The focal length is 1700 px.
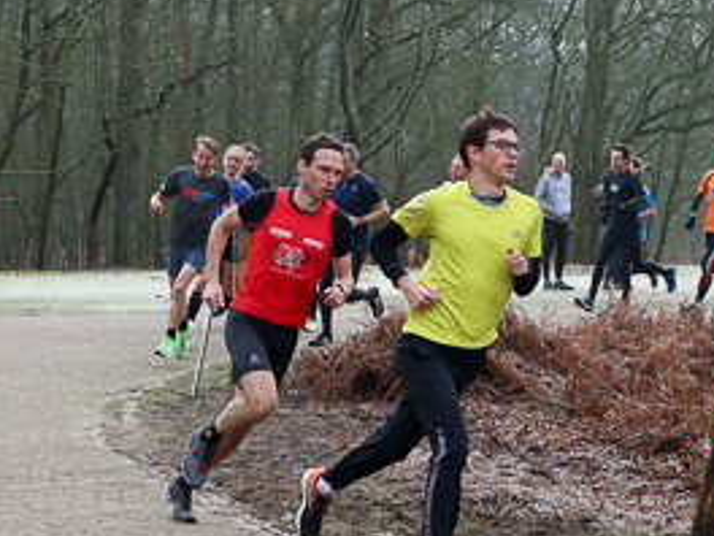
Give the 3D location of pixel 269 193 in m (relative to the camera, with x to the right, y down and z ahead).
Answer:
(-0.42, -0.36, 8.30)

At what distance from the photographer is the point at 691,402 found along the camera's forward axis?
12.1 meters

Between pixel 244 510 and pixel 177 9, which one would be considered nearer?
pixel 244 510

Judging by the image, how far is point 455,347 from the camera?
6.98m

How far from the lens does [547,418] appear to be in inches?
470

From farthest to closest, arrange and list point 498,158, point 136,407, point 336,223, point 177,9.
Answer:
point 177,9, point 136,407, point 336,223, point 498,158

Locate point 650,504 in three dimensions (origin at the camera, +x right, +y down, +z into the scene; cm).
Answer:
(160, 129, 915)

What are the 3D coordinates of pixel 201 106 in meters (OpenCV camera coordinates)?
(-3.63, -3.77, 40.27)

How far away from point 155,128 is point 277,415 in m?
28.3

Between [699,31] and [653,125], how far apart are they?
11.7 ft

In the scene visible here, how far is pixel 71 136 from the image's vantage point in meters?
45.5

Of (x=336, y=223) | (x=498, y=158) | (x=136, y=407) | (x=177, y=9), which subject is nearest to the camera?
(x=498, y=158)

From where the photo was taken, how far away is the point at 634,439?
11114 millimetres

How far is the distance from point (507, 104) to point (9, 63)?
1557 cm

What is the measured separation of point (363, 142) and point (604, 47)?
257 inches

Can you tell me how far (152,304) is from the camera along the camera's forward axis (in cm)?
2409

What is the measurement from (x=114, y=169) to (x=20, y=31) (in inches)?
167

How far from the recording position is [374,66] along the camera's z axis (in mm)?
41006

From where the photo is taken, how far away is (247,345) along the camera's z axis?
8.09 meters

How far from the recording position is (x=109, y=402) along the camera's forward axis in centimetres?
1255

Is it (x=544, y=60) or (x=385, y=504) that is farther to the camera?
(x=544, y=60)

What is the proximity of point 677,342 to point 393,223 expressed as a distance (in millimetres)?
7504

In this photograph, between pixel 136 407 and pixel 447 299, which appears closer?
pixel 447 299
